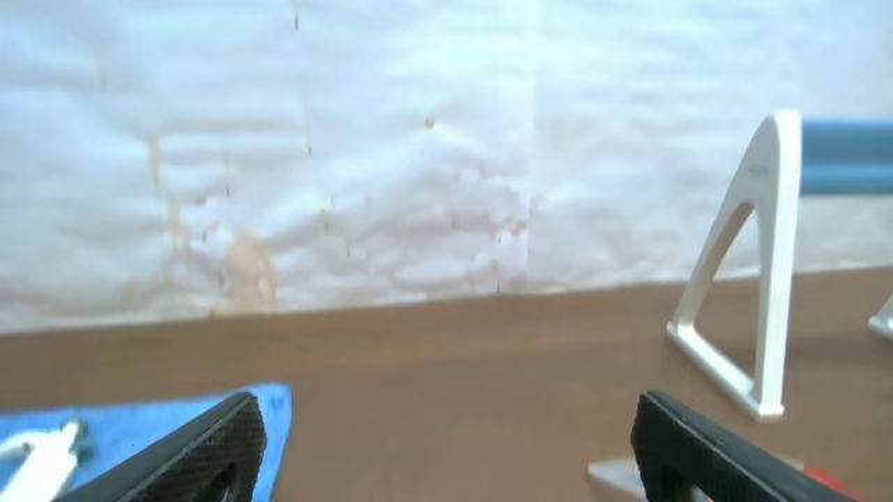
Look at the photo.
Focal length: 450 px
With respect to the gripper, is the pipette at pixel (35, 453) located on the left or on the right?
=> left
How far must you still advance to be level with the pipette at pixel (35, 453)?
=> about 6.1 in
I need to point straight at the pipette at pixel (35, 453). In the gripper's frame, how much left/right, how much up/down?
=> left by 13.0 in; down by 9.0 in
